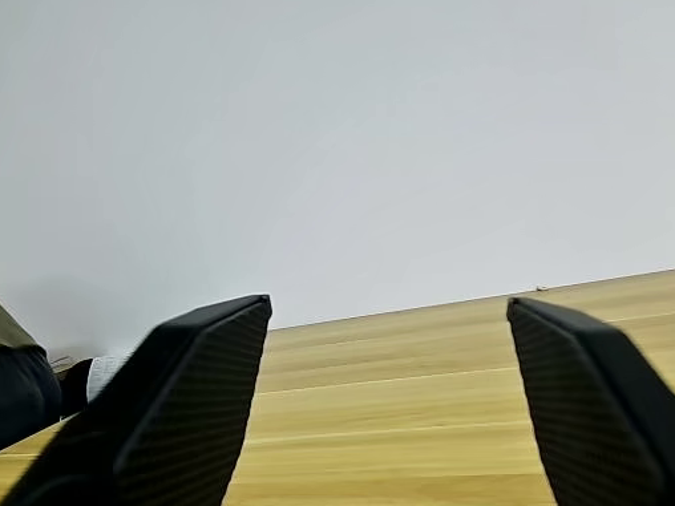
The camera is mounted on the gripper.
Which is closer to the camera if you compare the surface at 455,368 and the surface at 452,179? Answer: the surface at 455,368
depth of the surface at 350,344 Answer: 25.1 in
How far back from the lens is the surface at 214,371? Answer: 2.9 in
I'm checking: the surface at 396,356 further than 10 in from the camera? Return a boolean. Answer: true
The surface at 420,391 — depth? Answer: 16.8 in
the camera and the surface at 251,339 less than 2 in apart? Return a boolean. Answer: false
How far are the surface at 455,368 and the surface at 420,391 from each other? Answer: 2.6 in
